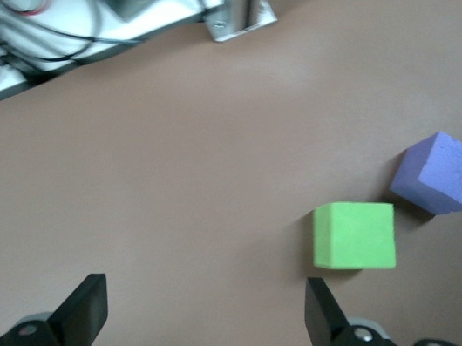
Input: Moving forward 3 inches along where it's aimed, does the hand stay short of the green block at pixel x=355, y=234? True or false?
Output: True.
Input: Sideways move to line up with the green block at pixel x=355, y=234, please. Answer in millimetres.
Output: right 129
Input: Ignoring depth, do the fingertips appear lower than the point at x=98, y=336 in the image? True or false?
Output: False.
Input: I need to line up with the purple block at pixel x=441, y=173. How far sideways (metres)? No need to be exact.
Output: right 0.22
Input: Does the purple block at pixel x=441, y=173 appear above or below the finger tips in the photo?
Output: Above.
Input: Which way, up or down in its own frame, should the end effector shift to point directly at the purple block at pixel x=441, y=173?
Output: up
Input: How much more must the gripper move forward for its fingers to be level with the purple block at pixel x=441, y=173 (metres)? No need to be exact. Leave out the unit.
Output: 0.17
